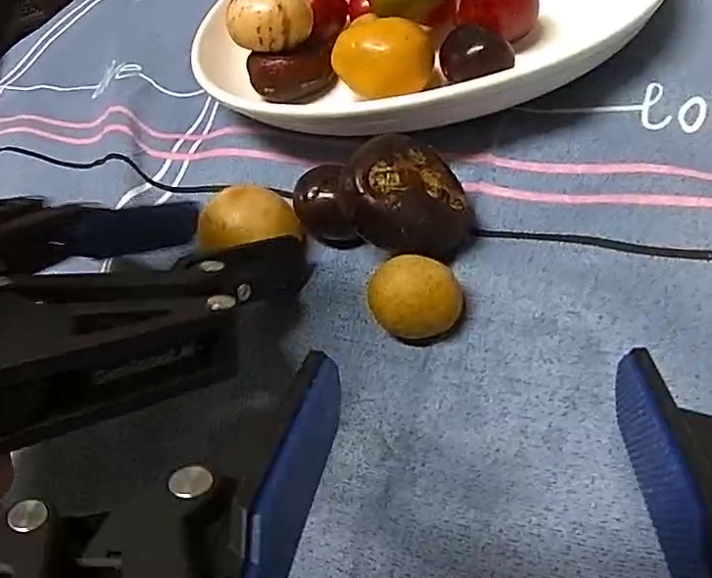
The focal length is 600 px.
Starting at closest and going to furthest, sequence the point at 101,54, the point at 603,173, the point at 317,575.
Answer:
the point at 317,575 < the point at 603,173 < the point at 101,54

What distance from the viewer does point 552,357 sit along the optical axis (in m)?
0.165

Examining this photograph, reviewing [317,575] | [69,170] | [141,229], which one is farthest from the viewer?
[69,170]

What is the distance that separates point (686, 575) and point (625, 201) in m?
0.144

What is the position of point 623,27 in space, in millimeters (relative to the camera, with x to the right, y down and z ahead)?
(97, -96, 192)

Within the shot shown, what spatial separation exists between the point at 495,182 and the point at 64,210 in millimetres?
159

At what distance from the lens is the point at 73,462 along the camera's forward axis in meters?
0.200

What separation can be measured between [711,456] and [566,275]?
104mm

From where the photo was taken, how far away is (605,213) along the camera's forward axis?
0.186 m

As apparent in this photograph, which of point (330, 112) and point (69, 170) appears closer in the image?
point (330, 112)

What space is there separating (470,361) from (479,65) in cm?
11.8

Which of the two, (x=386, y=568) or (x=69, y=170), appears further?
(x=69, y=170)

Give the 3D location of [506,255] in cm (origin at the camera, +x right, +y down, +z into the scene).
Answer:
(4.9, -1.1, 19.1)

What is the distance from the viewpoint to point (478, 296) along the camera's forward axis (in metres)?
0.186

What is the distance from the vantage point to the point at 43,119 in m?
0.392

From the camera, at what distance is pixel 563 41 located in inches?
9.53

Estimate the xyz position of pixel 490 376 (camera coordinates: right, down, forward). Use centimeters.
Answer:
(3.8, 2.6, 17.0)

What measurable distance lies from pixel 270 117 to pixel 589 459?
0.555 feet

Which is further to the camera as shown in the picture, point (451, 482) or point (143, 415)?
point (143, 415)

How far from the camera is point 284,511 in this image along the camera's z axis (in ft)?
0.286

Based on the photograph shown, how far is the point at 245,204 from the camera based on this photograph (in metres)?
0.207

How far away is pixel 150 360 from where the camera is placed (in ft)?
0.442

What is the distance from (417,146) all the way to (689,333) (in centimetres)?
10.6
